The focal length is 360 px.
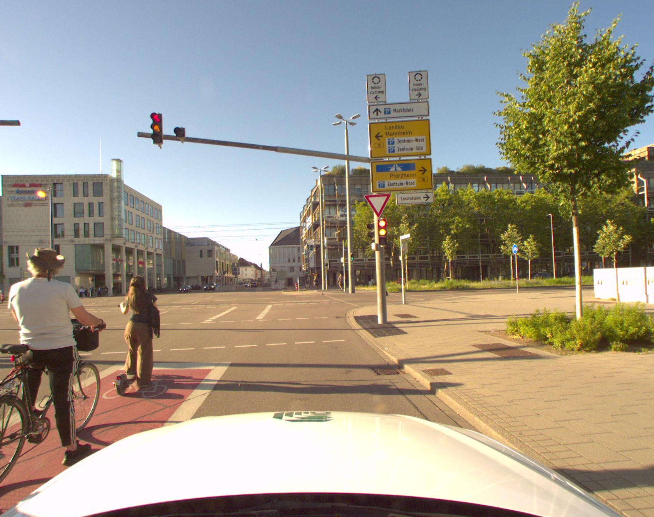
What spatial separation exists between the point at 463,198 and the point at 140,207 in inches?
2465

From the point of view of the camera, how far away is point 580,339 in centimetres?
648

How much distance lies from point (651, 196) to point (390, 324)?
90976 millimetres

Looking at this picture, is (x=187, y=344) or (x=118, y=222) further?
(x=118, y=222)

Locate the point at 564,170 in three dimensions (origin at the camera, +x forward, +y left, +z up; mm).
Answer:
(7728, -4776, 1726)

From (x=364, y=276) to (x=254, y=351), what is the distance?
69554mm

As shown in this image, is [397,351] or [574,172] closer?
[397,351]

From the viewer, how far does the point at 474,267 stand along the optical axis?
7532 centimetres

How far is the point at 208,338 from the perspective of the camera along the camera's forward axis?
8.76m

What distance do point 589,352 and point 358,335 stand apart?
4.59 m

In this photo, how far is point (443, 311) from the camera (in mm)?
14139

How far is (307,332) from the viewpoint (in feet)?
31.8

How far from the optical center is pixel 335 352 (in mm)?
7133

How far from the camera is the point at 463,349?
23.0 ft

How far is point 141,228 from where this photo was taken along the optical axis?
72.7m

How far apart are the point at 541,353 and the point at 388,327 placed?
14.9ft

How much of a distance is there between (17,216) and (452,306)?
71.4 metres

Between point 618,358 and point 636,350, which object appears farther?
point 636,350

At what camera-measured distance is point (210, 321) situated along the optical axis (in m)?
12.5

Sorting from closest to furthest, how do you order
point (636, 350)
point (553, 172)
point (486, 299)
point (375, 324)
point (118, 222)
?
point (636, 350), point (553, 172), point (375, 324), point (486, 299), point (118, 222)

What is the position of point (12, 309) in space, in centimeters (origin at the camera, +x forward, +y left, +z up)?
(269, 258, -42)

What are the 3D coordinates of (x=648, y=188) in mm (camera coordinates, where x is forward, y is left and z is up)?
(74376, -61230, 13078)

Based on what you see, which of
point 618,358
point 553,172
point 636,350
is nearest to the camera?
point 618,358
